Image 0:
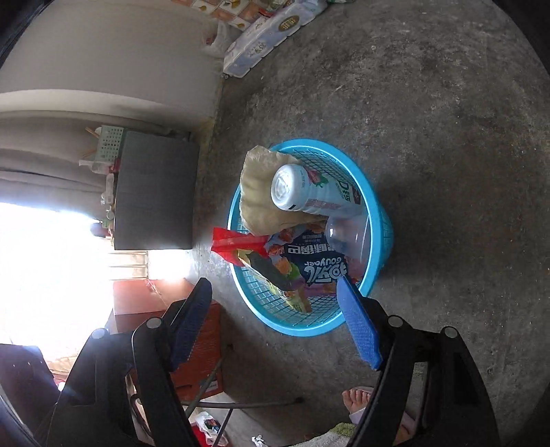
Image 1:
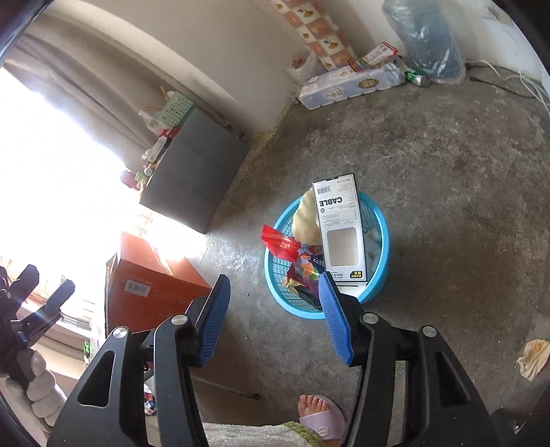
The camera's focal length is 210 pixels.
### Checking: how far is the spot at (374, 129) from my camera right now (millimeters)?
637

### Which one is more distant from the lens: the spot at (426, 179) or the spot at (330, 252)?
spot at (426, 179)

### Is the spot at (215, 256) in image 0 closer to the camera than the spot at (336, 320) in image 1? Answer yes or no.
No.

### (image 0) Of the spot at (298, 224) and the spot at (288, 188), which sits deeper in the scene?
spot at (298, 224)

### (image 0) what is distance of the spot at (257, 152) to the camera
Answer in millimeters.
265

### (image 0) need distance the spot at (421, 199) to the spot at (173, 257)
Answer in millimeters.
1312

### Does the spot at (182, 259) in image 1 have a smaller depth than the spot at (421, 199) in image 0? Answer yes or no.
No.

